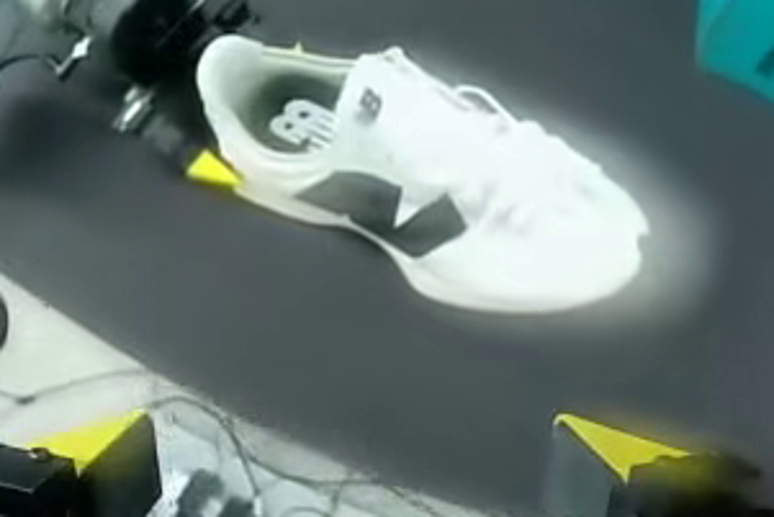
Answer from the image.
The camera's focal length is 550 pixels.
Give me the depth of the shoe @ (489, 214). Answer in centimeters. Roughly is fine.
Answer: 29 centimeters
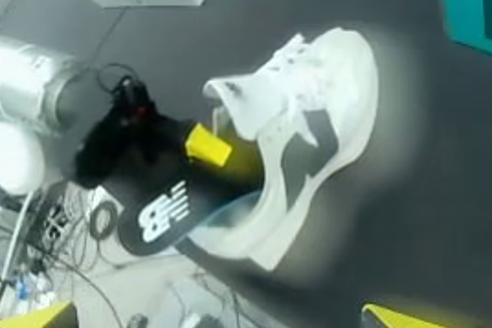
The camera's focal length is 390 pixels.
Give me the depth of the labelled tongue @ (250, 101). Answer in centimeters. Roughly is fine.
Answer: 33 centimeters
